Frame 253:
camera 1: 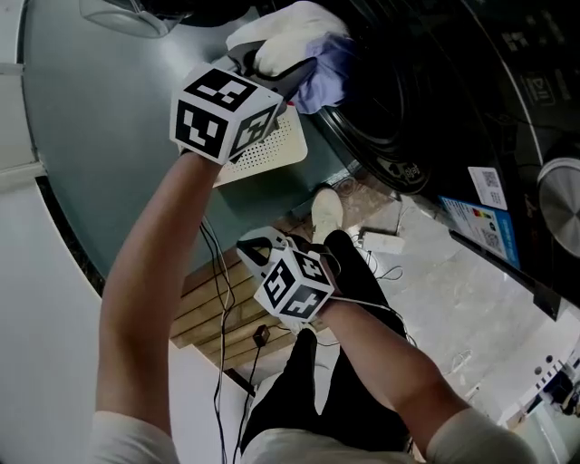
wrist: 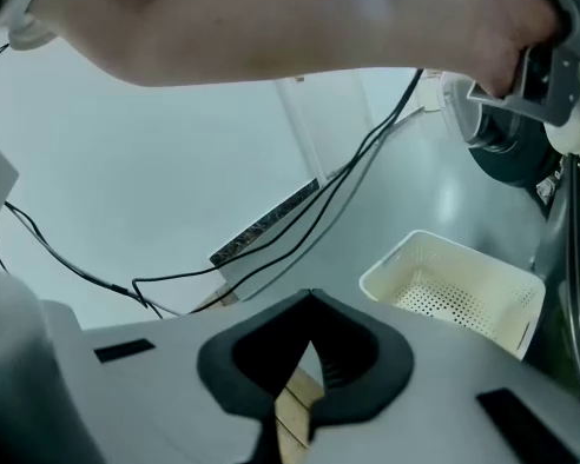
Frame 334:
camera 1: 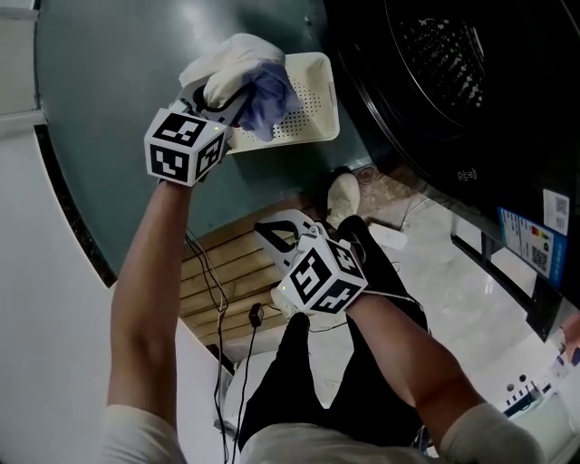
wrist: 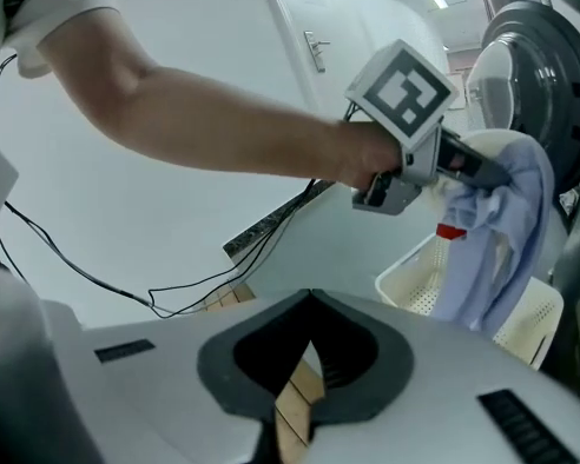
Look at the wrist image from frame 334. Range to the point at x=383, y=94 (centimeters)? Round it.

about 10 centimeters

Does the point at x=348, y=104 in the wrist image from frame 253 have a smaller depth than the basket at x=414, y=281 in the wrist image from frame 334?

no

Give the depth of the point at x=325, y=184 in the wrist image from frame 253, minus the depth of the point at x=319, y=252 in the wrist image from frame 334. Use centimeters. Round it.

60 centimeters

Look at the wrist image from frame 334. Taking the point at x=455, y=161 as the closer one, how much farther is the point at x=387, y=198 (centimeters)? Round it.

about 6 centimeters

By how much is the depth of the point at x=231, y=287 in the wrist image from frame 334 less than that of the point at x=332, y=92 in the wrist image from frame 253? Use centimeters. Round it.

25 centimeters

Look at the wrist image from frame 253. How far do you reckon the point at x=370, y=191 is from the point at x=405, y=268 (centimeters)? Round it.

about 70 centimeters

